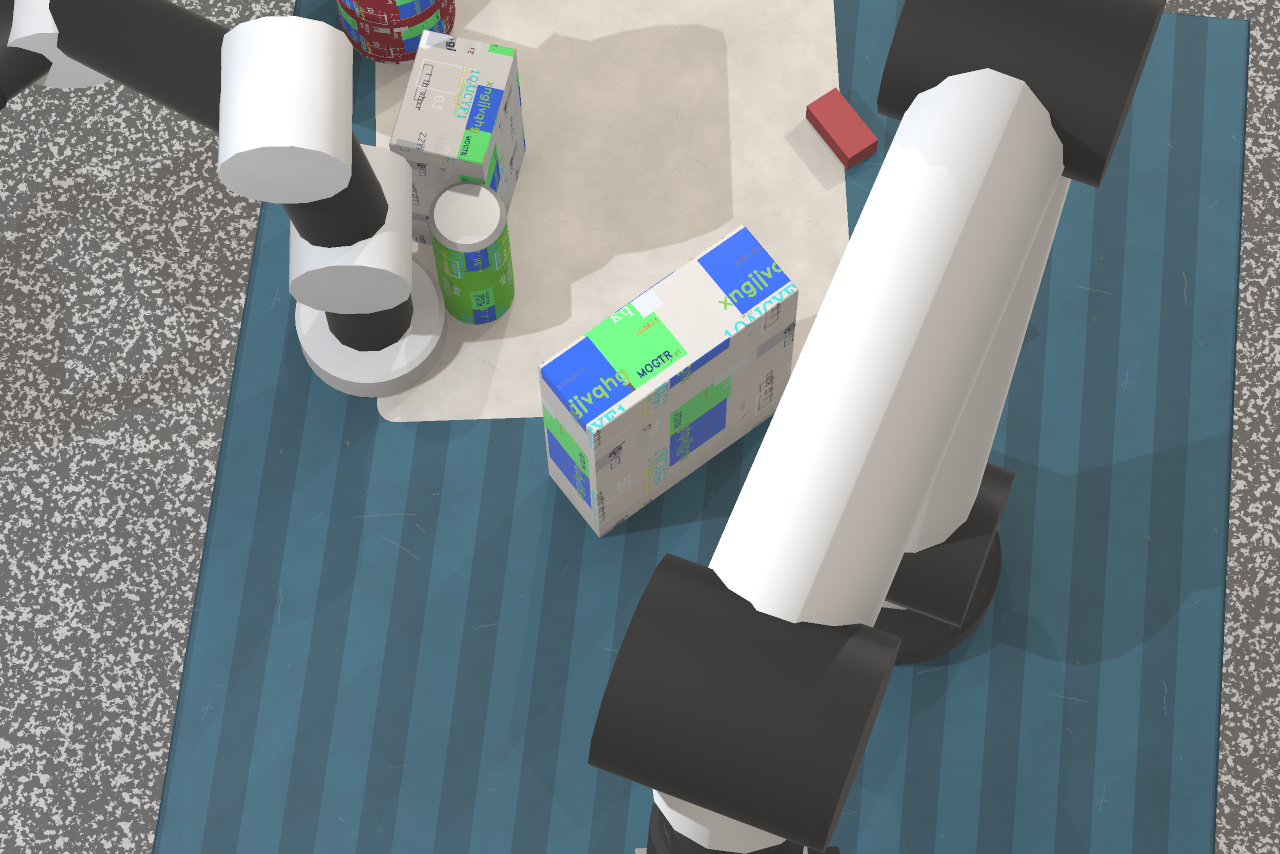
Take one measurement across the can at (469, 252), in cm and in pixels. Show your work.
Physical span ≈ 5.1 cm
Edge pixels: (435, 259), (509, 246)
Apparent span = √((509 - 435)² + (259 - 246)²) = 75 px
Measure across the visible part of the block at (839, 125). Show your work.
Physical span ≈ 5.6 cm
Edge pixels: (818, 99), (865, 157)
Apparent span = √((865 - 818)² + (157 - 99)²) = 75 px
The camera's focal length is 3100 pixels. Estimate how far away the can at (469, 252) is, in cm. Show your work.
Depth = focal length · physical span / apparent span = 3100 · 5.1 / 75 = 210.8 cm
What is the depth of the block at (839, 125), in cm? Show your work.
Depth = focal length · physical span / apparent span = 3100 · 5.6 / 75 = 231.5 cm
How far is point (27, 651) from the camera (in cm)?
301.4
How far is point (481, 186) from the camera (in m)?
2.11
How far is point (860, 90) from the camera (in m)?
2.28
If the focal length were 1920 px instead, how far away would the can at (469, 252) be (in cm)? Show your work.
Depth = focal length · physical span / apparent span = 1920 · 5.1 / 75 = 130.6 cm
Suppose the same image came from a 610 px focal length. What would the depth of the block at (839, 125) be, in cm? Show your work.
Depth = focal length · physical span / apparent span = 610 · 5.6 / 75 = 45.5 cm
